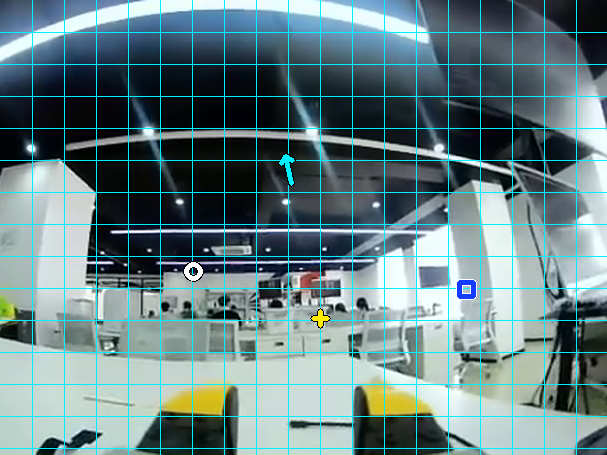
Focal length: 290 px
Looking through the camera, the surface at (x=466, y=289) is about 3.8 m away.
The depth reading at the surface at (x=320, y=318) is 2.7 m.
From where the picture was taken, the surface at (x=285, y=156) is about 3.7 m away.
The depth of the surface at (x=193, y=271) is 5.2 m.
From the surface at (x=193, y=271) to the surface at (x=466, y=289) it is 4.7 m.
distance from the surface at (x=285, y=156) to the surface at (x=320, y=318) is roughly 2.1 m
